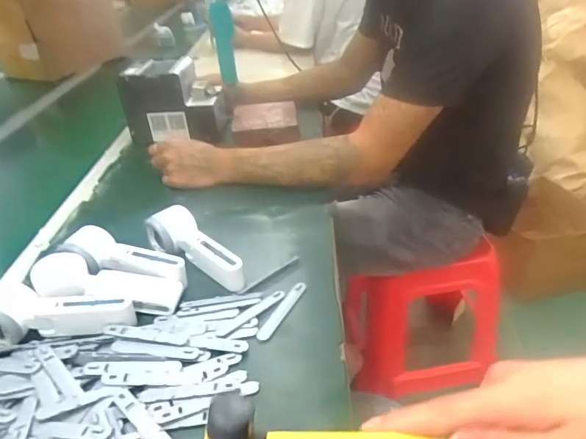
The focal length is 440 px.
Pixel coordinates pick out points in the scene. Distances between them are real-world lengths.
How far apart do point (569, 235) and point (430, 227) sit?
0.717 m

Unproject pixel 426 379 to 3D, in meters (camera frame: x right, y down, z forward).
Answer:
(0.315, 0.380, 1.052)

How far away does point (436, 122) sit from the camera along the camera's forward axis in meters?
0.684

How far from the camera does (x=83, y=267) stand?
0.522 meters

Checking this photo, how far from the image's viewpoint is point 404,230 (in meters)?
0.862

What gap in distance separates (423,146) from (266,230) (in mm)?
292

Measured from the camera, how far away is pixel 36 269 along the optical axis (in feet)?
1.655

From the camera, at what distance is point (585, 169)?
1736 millimetres

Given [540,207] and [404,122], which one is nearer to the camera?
[404,122]

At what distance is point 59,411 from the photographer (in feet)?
1.280

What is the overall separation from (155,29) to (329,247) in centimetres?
149.3

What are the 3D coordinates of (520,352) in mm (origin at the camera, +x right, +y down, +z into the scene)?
(711, 414, 1386)

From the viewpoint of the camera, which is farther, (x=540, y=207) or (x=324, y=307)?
(x=540, y=207)

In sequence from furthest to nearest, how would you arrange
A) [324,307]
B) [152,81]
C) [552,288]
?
1. [552,288]
2. [152,81]
3. [324,307]

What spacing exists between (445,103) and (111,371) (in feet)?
1.853

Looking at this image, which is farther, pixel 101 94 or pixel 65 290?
pixel 101 94

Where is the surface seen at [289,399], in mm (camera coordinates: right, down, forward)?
(-3, 165, 405)

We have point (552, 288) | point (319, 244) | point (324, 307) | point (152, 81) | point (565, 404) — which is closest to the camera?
point (565, 404)

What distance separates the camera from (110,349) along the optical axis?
459 millimetres

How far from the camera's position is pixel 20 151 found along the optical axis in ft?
5.483

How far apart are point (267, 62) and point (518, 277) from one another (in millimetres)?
1078

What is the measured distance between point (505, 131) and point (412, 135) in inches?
8.11

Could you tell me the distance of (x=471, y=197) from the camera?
0.838 metres
